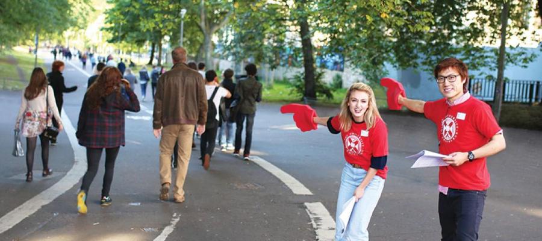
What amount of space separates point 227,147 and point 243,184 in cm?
449

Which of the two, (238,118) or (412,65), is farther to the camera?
(412,65)

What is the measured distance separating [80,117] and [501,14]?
19.8 metres

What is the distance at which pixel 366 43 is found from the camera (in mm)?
27609

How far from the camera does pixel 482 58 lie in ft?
85.7

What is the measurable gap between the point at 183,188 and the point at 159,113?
1.43m

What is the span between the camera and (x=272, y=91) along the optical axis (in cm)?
4512

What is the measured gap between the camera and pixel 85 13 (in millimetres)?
45906

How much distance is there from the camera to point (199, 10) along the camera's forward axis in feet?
149

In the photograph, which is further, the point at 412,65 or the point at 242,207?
the point at 412,65

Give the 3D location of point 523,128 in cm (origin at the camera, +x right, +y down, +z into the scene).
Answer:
(824, 25, 2322)

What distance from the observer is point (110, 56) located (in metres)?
30.7

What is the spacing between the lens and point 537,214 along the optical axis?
8.67 m

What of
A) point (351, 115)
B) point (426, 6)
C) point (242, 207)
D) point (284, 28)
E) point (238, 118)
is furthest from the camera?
point (284, 28)

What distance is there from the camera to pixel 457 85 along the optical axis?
484 cm

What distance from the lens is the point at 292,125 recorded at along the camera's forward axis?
21250 millimetres

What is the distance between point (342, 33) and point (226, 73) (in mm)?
14089

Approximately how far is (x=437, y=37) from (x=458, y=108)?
2258cm

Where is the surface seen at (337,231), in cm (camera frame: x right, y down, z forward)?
(49, 81, 521)

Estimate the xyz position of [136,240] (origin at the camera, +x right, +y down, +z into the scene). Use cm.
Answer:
(-127, 114, 673)

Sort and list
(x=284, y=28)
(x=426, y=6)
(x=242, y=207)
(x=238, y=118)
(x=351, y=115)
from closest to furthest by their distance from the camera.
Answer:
(x=351, y=115) < (x=242, y=207) < (x=238, y=118) < (x=426, y=6) < (x=284, y=28)

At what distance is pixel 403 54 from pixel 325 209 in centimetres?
1971

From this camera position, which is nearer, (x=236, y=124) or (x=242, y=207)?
(x=242, y=207)
